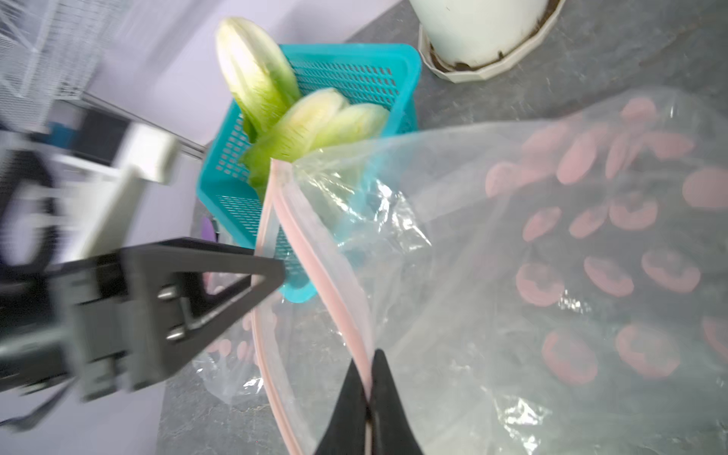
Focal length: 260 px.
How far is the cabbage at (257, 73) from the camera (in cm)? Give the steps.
True size ≈ 9.5 cm
Edge pixels: (228, 84), (288, 62)
Size in pixels = sqrt((288 - 228)^2 + (84 - 62)^2) = 64 px
Distance from the camera = focal length * true size / size in pixels = 260 * 9.5 / 64 = 38.6 cm
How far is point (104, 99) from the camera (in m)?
0.617
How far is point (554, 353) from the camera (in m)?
0.207
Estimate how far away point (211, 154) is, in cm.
42.8
